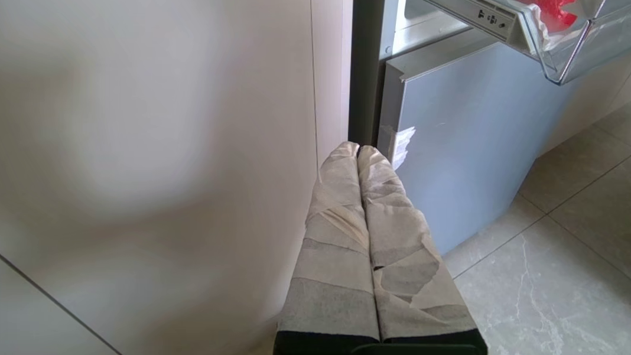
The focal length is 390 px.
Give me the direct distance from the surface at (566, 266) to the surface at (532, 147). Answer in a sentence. The actual distance between the surface at (566, 266) and the surface at (532, 147) is close to 0.437 metres.
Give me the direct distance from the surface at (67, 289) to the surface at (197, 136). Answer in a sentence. The actual distance between the surface at (67, 289) and the surface at (197, 136) is close to 0.278 metres.
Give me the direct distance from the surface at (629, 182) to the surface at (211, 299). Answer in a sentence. The actual distance between the surface at (629, 182) and the surface at (211, 299) is close to 1.494 metres.
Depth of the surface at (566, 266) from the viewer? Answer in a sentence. In this image, the depth of the surface at (566, 266) is roughly 1.167 metres.
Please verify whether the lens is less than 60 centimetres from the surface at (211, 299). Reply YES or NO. NO
